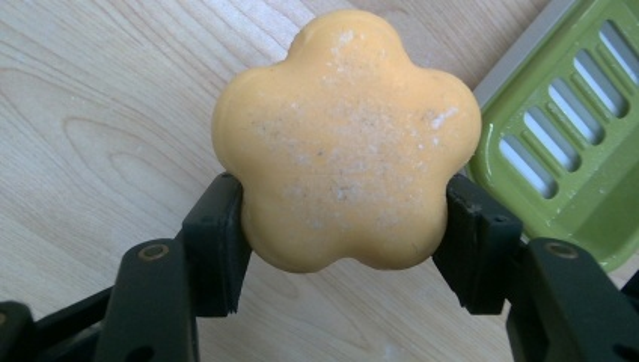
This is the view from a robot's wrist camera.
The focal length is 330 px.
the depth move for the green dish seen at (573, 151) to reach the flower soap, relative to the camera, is closer
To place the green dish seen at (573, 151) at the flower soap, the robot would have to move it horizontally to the left in the image.
